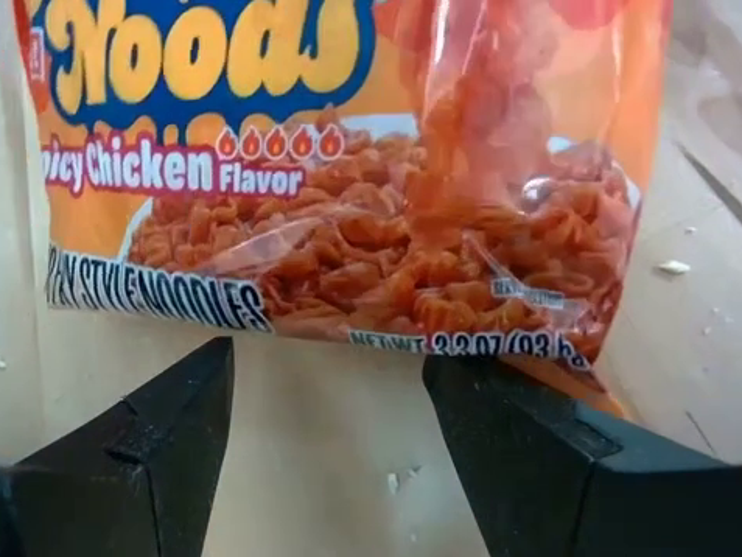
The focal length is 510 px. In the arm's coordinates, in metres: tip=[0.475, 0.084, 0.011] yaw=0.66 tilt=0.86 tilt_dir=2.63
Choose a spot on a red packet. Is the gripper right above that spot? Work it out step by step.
Red packet: at (346, 171)
Going straight down, the gripper lands at: (345, 365)
Gap right in the image ≈ 0.014 m
Gap up in the image ≈ 0.020 m
Image right, in the arm's axes = (cos(yaw), sin(yaw)) = (cos(0.66), sin(0.66)) = (0.790, 0.613)
Image up, in the arm's axes = (-sin(yaw), cos(yaw)) = (-0.613, 0.790)
Move = gap right × image right + gap up × image up = 0.014 × (0.790, 0.613) + 0.020 × (-0.613, 0.790) = (-0.001, 0.024) m
Goal = tip + move = (0.475, 0.084) + (-0.001, 0.024) = (0.474, 0.108) m
Length of the move = √((-0.001)² + 0.024²) = 0.024 m
Lined up (within 0.02 m)? 0.024 ≥ 0.02, so no
